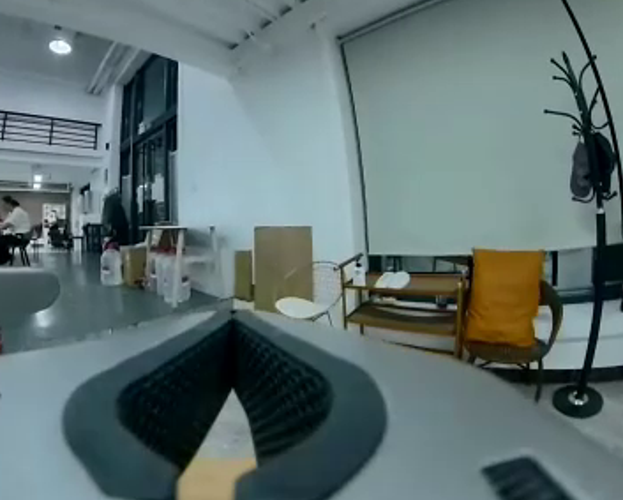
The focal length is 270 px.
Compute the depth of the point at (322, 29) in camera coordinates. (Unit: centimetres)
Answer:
184.3 centimetres
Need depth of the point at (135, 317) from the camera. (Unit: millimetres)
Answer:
2060 millimetres
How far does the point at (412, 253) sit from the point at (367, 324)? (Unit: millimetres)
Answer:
631 millimetres
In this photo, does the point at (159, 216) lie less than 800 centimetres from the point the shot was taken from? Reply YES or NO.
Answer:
YES
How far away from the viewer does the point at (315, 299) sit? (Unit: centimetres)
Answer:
232.2 centimetres
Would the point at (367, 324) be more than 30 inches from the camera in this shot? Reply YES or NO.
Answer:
YES
